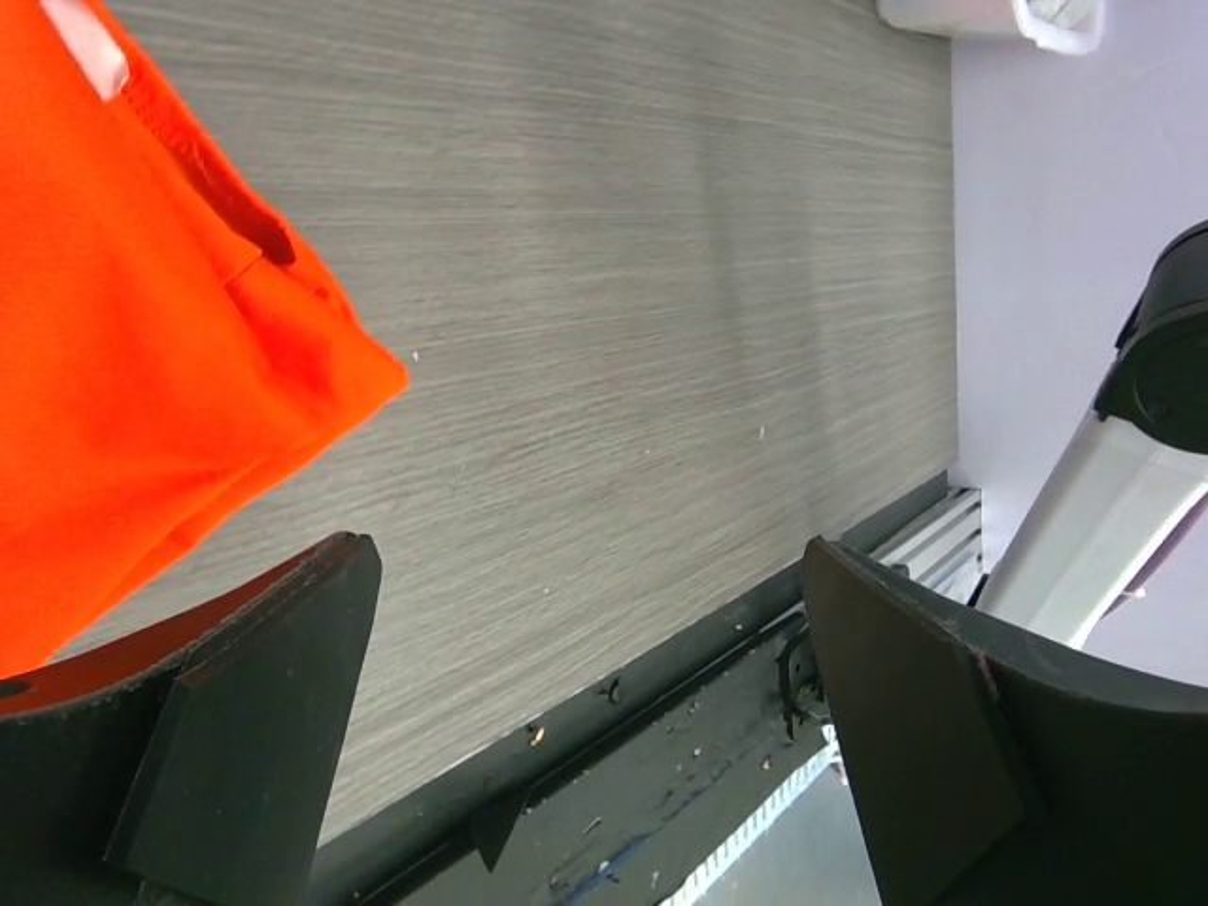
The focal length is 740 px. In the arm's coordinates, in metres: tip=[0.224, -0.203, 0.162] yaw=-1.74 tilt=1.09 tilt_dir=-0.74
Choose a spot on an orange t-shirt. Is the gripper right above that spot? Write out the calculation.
Orange t-shirt: at (185, 357)
Where the gripper would land: (279, 499)
Offset right in the picture ≈ -0.044 m
Offset up in the picture ≈ 0.042 m
Picture right, in the arm's axes = (cos(yaw), sin(yaw)) = (cos(-1.74), sin(-1.74)) = (-0.168, -0.986)
Picture up, in the arm's axes = (-sin(yaw), cos(yaw)) = (0.986, -0.168)
Move = offset right * picture right + offset up * picture up = -0.044 * (-0.168, -0.986) + 0.042 * (0.986, -0.168) = (0.049, 0.036) m
New position = tip + move = (0.224, -0.203) + (0.049, 0.036) = (0.273, -0.167) m
Length of the move = sqrt(0.049^2 + 0.036^2) = 0.061 m
Lined up (within 0.02 m)? 0.061 >= 0.02, so no
